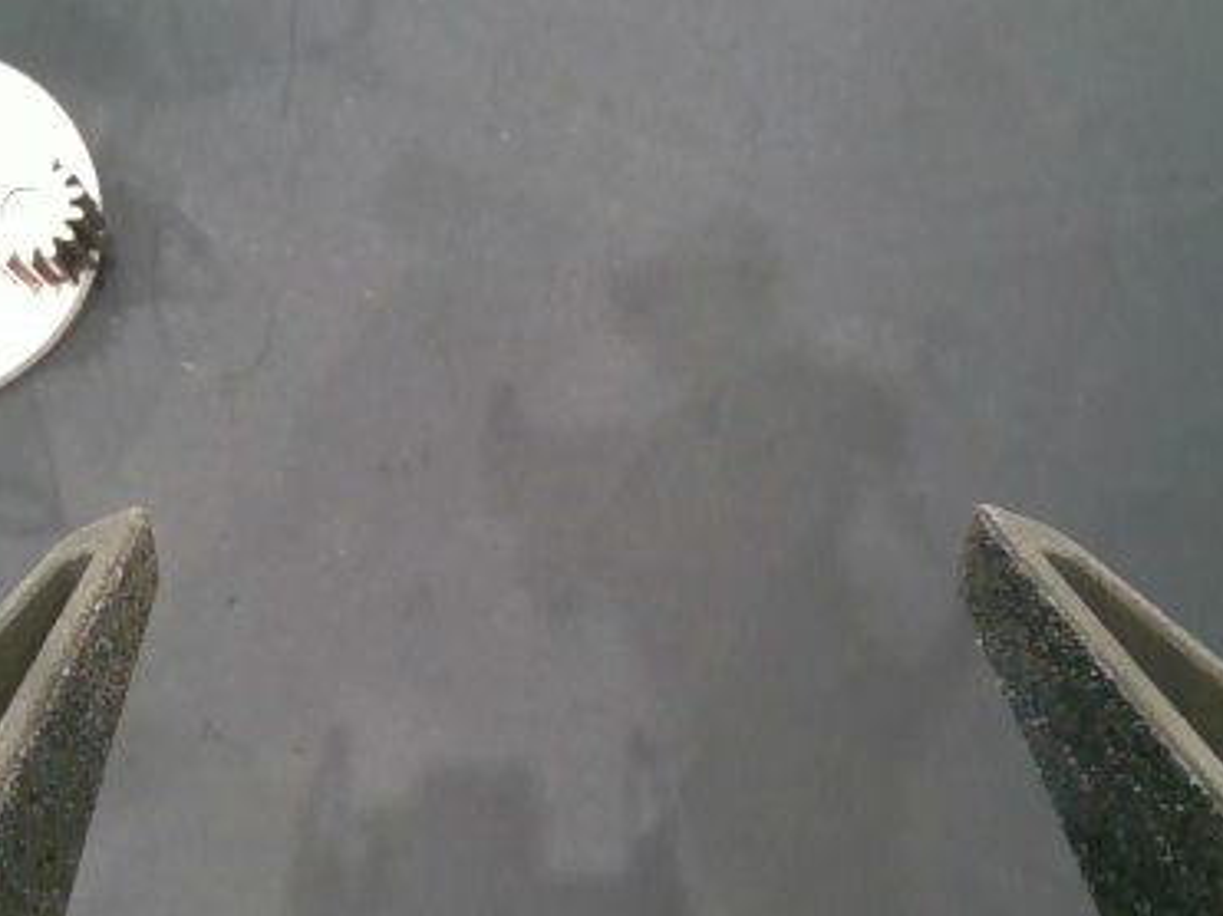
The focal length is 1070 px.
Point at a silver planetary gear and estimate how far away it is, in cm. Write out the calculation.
Pixel: (37, 229)
Opposite edges: (22, 181), (53, 288)
Apparent size = sqrt((53 - 22)^2 + (288 - 181)^2) = 111 px
True size: about 4.1 cm
Distance from the camera = focal length * true size / apparent size = 1070 * 4.1 / 111 = 39.5 cm
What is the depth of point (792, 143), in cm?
39.7
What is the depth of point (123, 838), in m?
0.366
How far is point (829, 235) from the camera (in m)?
0.392
